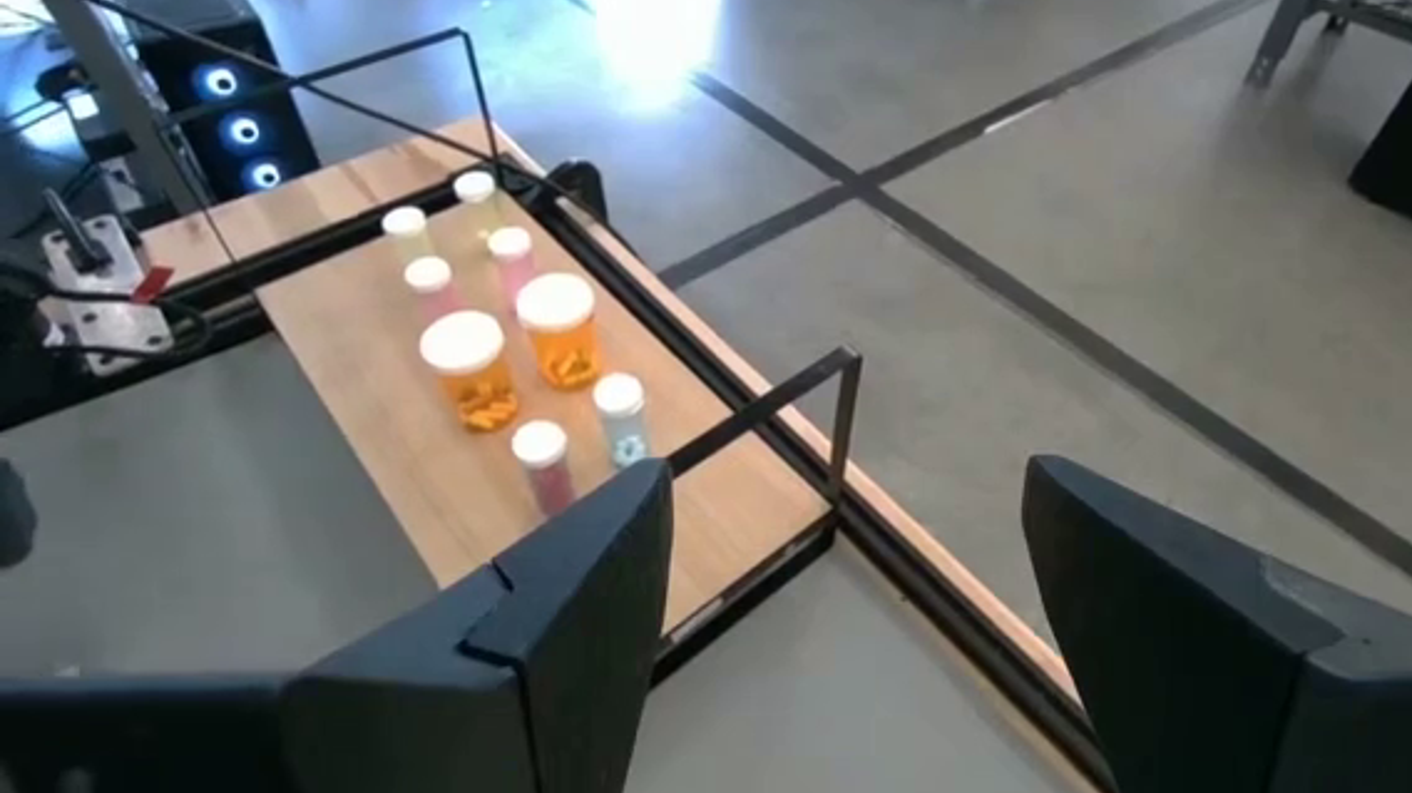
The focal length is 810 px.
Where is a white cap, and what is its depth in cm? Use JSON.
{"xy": [461, 341], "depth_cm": 45.8}
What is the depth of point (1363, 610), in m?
0.067
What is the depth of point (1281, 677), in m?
0.063
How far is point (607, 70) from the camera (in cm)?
260.0
